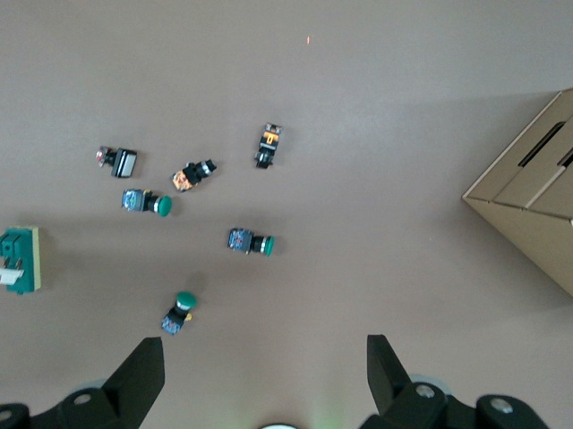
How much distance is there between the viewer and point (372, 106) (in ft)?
1.967

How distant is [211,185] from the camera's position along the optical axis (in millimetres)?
627

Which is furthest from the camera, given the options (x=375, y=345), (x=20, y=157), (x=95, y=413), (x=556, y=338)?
(x=556, y=338)

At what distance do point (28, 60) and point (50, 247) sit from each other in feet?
1.098

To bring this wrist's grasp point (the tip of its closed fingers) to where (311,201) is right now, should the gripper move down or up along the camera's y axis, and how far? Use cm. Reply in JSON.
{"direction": "up", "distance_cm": 8.6}

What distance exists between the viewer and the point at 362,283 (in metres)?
0.653

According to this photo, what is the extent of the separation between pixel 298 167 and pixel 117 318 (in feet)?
1.502

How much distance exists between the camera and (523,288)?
64.8cm

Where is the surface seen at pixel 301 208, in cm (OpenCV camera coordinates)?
(2.3, -1.3, 63.1)

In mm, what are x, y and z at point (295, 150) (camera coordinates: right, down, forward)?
(11, -116, 614)

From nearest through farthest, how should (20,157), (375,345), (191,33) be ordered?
(375,345), (191,33), (20,157)

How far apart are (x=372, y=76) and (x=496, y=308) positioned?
493mm

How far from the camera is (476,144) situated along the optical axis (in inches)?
23.86

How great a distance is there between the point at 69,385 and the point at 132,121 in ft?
1.805

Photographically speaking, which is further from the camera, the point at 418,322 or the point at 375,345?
the point at 418,322

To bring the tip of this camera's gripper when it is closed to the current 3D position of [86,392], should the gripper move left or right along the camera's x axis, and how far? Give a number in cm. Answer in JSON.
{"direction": "left", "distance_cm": 5.1}

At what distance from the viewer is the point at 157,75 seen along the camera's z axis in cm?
59.8

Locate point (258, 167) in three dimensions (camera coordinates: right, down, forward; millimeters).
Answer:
(-54, -86, 618)

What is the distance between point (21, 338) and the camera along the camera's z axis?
2.245 feet

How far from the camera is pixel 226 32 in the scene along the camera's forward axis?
0.585 meters

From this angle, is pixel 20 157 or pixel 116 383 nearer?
pixel 116 383

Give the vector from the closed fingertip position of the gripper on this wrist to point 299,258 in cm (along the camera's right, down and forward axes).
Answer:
(3.1, 2.0, 48.3)

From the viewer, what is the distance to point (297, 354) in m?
0.679

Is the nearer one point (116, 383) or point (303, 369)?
point (116, 383)

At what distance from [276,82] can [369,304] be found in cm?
44.0

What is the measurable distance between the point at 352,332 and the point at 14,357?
0.678 m

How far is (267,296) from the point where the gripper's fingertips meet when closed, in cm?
50.6
